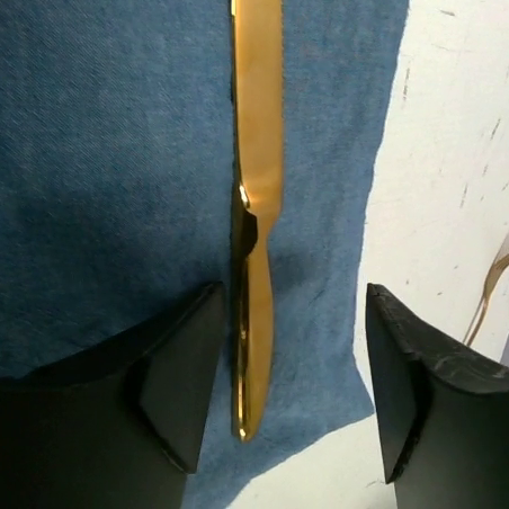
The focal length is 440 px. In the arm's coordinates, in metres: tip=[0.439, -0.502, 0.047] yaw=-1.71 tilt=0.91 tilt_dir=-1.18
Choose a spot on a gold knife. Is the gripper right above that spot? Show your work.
Gold knife: pixel (256, 1)
Where the gripper would land: (263, 277)
Gap right in the picture ≈ 0.000 m
Gap up in the picture ≈ 0.087 m
Picture right, in the arm's axes = (cos(yaw), sin(yaw)) = (cos(-1.71), sin(-1.71)) = (-0.139, -0.990)
Picture up, in the arm's axes = (-sin(yaw), cos(yaw)) = (0.990, -0.139)
Move = gap right * picture right + gap up * picture up = 0.000 * (-0.139, -0.990) + 0.087 * (0.990, -0.139) = (0.086, -0.012) m
Target = tip + move = (0.439, -0.502) + (0.086, -0.012) = (0.525, -0.514) m
Length of the move = sqrt(0.086^2 + (-0.012)^2) = 0.087 m
Lined up (within 0.02 m)? 0.087 >= 0.02, so no
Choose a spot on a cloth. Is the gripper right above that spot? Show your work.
Cloth: pixel (96, 108)
Where the gripper would land: (263, 277)
Gap right in the picture ≈ -0.046 m
Gap up in the picture ≈ 0.065 m
Picture right, in the arm's axes = (cos(yaw), sin(yaw)) = (cos(-1.71), sin(-1.71)) = (-0.139, -0.990)
Picture up, in the arm's axes = (-sin(yaw), cos(yaw)) = (0.990, -0.139)
Move = gap right * picture right + gap up * picture up = -0.046 * (-0.139, -0.990) + 0.065 * (0.990, -0.139) = (0.071, 0.037) m
Target = tip + move = (0.439, -0.502) + (0.071, 0.037) = (0.510, -0.465) m
Length of the move = sqrt(0.071^2 + 0.037^2) = 0.080 m
Lined up (within 0.02 m)? 0.080 >= 0.02, so no
